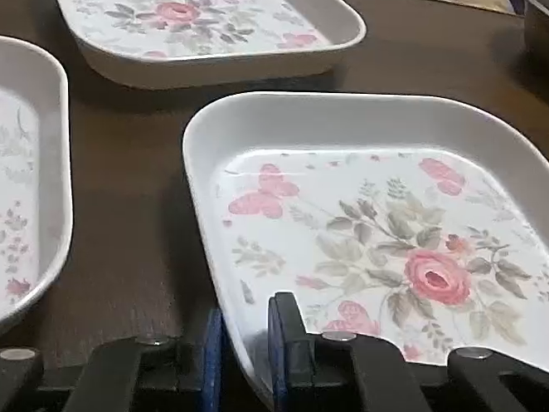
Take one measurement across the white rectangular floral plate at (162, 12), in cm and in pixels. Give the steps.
True size ≈ 14.8 cm
Opposite edges: (63, 15), (349, 7)
Apparent size = √((349 - 63)² + (15 - 7)²) = 286 px
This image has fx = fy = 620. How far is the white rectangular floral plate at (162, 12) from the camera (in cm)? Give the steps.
Distance from the camera = focal length × true size / apparent size = 620 × 14.8 / 286 = 32.1 cm
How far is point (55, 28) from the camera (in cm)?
29.3
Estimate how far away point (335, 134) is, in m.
0.228
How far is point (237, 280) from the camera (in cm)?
17.3
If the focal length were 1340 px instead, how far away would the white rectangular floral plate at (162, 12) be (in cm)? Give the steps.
Distance from the camera = focal length × true size / apparent size = 1340 × 14.8 / 286 = 69.3 cm
